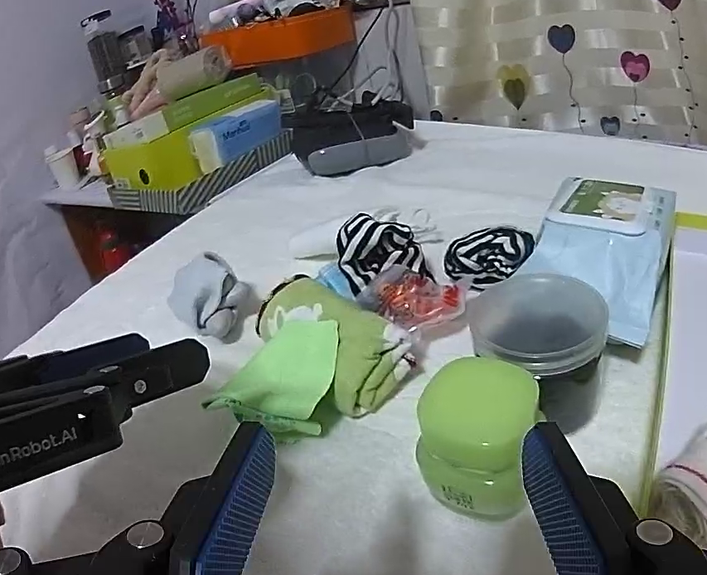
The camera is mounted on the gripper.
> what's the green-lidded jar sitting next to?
It's next to the clear round tub with the translucent lid.
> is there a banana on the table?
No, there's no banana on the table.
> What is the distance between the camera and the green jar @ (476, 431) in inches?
7.3
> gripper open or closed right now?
open
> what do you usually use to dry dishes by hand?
a tea towel
